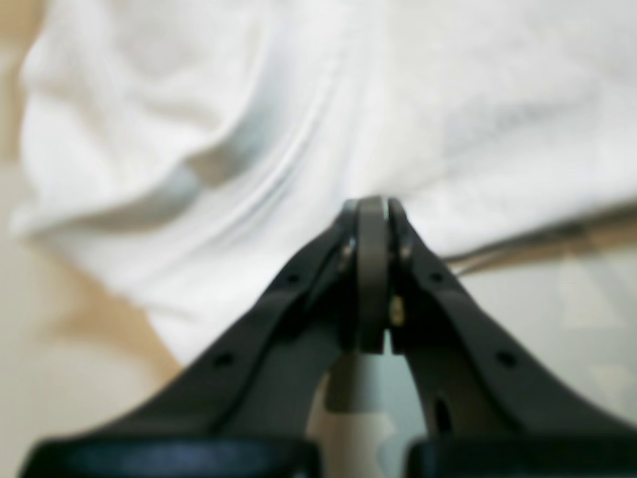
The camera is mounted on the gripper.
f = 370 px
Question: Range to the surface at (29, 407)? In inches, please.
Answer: 5.4in

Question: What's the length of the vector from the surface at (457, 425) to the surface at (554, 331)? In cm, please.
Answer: 6.9cm

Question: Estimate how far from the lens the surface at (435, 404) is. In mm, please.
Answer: 79mm

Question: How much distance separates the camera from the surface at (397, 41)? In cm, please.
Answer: 12.8cm

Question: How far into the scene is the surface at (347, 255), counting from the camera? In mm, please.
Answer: 97mm

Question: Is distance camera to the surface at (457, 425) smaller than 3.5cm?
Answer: no

